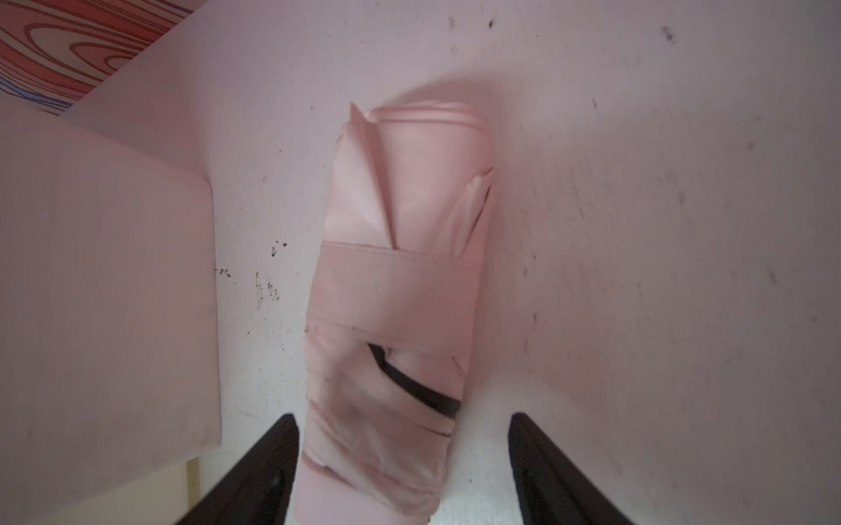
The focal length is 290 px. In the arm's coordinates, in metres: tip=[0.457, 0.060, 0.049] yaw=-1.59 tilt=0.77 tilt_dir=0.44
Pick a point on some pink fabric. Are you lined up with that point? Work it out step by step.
Pink fabric: pixel (395, 283)
Spot straight below the gripper: (415, 424)
Offset right in the image ~ -0.003 m
Offset up in the image ~ 0.044 m
Image right, in the arm's axes = (cos(yaw), sin(yaw)) = (cos(-1.59), sin(-1.59)) = (-0.019, -1.000)
Image up, in the arm's axes = (-sin(yaw), cos(yaw)) = (1.000, -0.019)
Move = offset right * image right + offset up * image up = -0.003 * (-0.019, -1.000) + 0.044 * (1.000, -0.019) = (0.044, 0.002) m
New position = tip + move = (0.457, 0.060) + (0.044, 0.002) = (0.501, 0.062) m
Length of the move = sqrt(0.044**2 + 0.002**2) = 0.044 m
Lined up (within 0.02 m)? 0.044 >= 0.02, so no
